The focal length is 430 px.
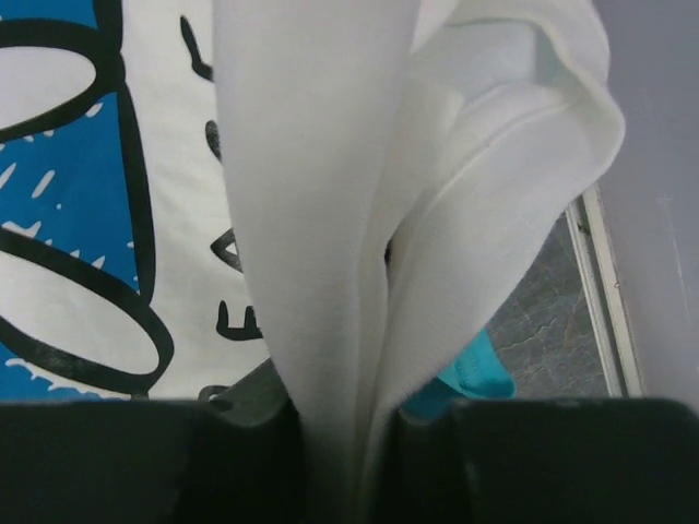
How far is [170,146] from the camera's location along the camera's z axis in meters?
0.178

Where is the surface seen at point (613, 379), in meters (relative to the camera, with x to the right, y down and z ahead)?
(0.156, 0.068, 0.249)

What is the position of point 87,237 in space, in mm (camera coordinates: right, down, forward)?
(-108, -11, 176)

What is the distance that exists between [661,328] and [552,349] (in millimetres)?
57

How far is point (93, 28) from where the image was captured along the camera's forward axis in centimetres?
16.0

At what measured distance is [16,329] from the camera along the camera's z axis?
0.175 meters

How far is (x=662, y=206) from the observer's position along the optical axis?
20.0cm

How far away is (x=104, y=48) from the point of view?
0.163 meters

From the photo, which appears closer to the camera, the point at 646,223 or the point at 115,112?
the point at 115,112

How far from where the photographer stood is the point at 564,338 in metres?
0.239

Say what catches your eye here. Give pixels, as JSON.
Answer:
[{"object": "white cloth", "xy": [327, 218]}]

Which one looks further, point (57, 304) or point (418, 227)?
point (57, 304)

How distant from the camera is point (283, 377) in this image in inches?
3.47

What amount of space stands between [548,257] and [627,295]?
0.054 meters

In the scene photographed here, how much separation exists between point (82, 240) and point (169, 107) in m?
0.066

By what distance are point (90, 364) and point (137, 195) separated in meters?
0.077

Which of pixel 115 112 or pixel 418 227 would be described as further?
pixel 115 112

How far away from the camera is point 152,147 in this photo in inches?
6.96
